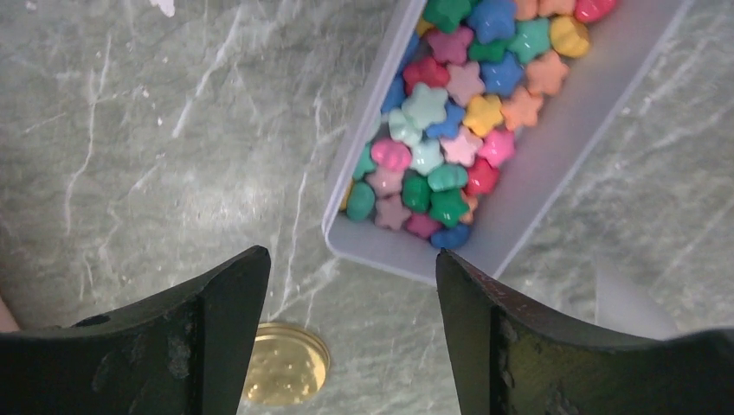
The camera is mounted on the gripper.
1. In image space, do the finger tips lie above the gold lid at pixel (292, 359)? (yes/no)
yes
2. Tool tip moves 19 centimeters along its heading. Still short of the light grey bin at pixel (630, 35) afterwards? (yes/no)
no
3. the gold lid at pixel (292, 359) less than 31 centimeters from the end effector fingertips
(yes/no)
yes
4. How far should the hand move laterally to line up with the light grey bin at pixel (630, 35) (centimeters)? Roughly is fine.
13 to the right
